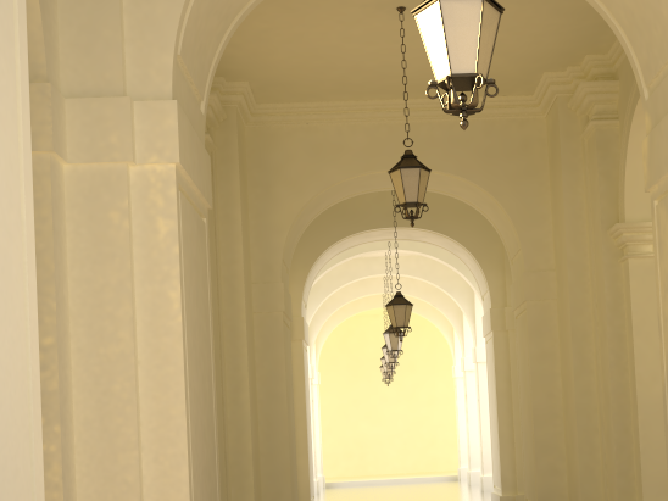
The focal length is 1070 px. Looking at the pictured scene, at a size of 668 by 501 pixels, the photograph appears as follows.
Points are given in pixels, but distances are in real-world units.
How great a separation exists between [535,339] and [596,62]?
158 inches

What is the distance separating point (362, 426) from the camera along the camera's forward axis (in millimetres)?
41763

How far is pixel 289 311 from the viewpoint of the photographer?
54.8 feet

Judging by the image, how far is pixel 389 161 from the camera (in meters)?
16.1

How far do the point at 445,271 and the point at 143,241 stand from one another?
22.6 meters

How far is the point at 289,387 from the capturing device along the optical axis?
53.2 ft

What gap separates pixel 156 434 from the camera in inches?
280

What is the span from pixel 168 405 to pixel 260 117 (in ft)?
31.2

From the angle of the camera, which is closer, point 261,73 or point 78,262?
point 78,262

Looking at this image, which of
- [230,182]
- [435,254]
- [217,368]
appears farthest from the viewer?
[435,254]

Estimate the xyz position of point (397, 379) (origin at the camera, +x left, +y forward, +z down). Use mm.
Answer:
(-2515, 42023, 5100)

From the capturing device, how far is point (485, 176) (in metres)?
16.0

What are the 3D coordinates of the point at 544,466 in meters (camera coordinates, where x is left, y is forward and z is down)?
(-3.08, 15.26, 3.15)

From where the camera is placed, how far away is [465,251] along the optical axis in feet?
68.0

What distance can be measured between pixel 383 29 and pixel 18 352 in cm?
1014

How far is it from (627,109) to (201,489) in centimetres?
825

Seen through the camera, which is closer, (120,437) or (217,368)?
(120,437)

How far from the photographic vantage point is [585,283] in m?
14.7

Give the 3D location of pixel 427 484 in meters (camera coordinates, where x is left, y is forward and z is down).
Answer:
(-3.03, 34.43, 7.67)

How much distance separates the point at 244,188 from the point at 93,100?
27.3ft

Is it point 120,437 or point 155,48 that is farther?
point 155,48

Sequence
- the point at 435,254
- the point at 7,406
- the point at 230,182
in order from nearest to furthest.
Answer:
1. the point at 7,406
2. the point at 230,182
3. the point at 435,254

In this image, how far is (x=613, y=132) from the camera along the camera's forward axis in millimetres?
14263
